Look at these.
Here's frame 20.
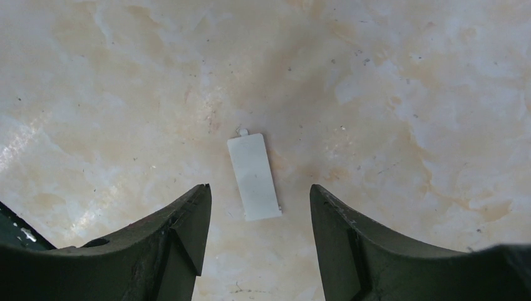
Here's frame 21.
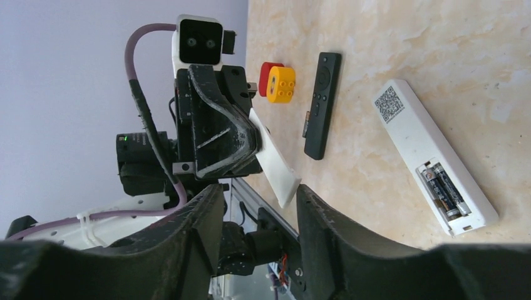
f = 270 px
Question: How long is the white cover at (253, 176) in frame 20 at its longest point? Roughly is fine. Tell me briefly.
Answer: Roughly 67 mm.

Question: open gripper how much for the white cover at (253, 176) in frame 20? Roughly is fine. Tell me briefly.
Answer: Around 25 mm across.

